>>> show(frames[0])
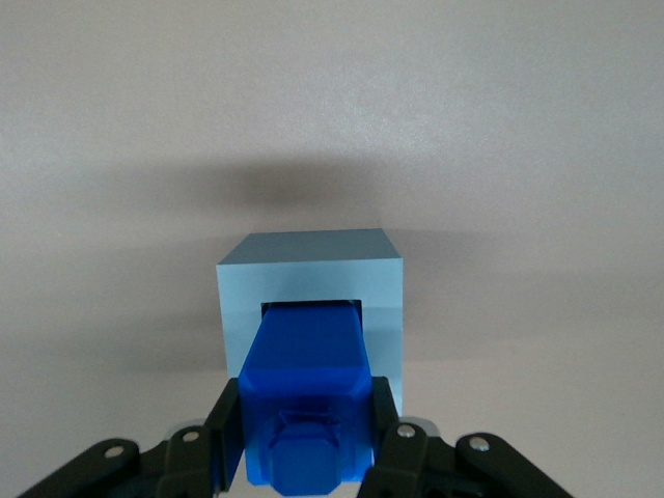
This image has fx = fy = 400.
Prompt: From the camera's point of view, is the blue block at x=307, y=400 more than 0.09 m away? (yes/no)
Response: Yes

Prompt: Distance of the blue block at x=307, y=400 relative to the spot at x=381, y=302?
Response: 0.075 m

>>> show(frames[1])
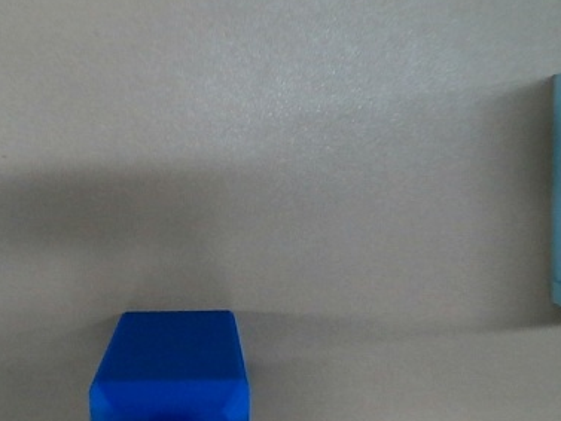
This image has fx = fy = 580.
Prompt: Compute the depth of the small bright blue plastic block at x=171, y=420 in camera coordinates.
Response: 0.156 m

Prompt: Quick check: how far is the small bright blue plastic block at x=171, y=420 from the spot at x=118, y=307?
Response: 0.075 m

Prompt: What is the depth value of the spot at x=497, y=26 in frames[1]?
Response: 0.227 m

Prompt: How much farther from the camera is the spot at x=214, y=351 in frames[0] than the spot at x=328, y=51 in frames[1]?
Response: 0.069 m

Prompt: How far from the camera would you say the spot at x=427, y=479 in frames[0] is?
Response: 0.092 m

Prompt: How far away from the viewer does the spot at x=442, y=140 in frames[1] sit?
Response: 0.230 m

